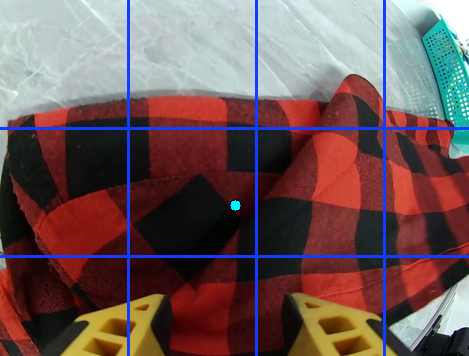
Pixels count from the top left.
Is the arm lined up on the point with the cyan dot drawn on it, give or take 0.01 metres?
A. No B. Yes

A

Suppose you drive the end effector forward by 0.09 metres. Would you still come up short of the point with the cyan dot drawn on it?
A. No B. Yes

A

